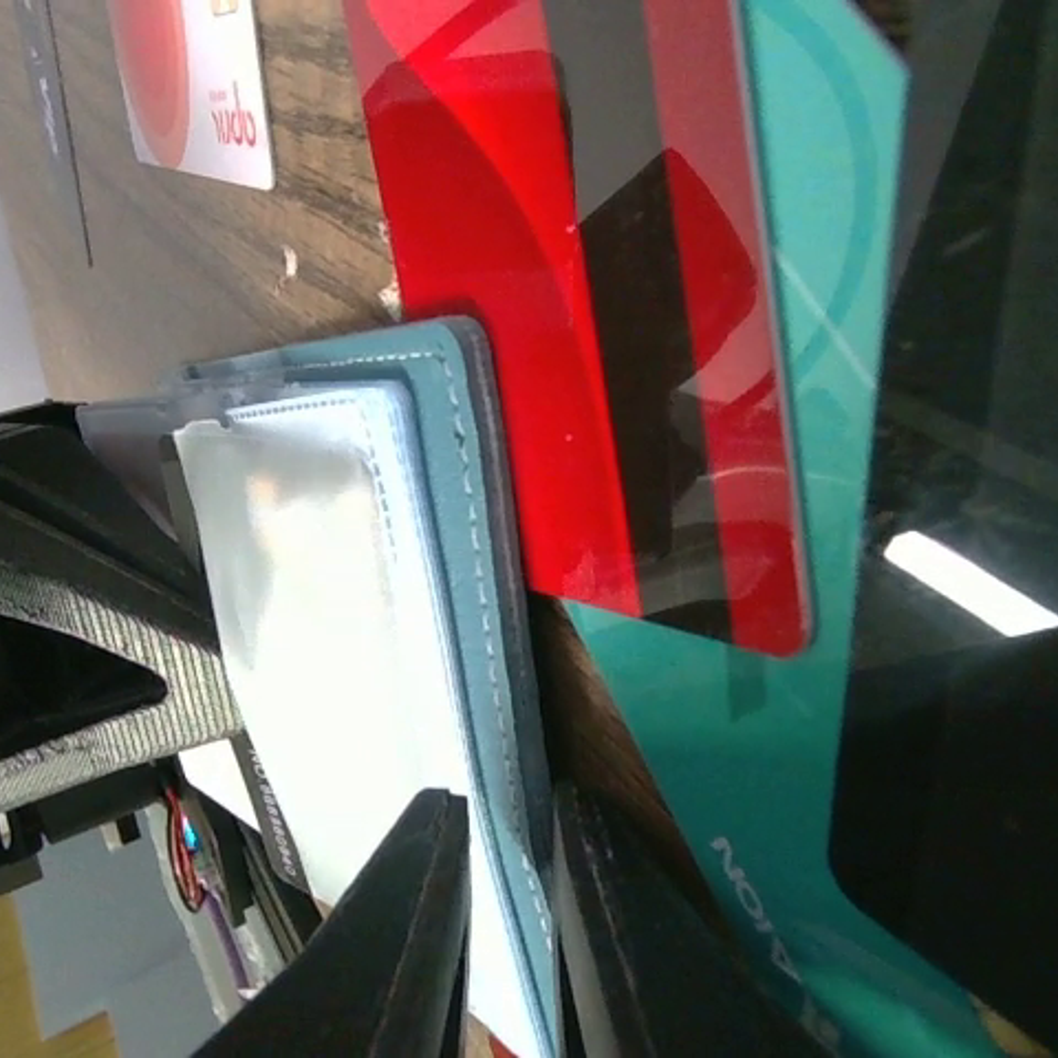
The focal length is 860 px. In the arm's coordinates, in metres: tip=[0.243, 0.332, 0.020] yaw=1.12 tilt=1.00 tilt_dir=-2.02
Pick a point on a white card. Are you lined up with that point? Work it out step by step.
White card: at (186, 54)
Spot straight below the gripper: (531, 830)
Gap right in the picture ≈ -0.104 m
Gap up in the picture ≈ 0.083 m
Picture right, in the arm's axes = (cos(yaw), sin(yaw)) = (cos(1.12), sin(1.12)) = (0.436, 0.900)
Picture up, in the arm's axes = (-sin(yaw), cos(yaw)) = (-0.900, 0.436)
Move = gap right × picture right + gap up × picture up = -0.104 × (0.436, 0.900) + 0.083 × (-0.900, 0.436) = (-0.120, -0.057) m
Target = tip + move = (0.243, 0.332) + (-0.120, -0.057) = (0.123, 0.275) m
Distance to move = √((-0.120)² + (-0.057)²) = 0.133 m
Lined up (within 0.02 m)? 0.133 ≥ 0.02, so no
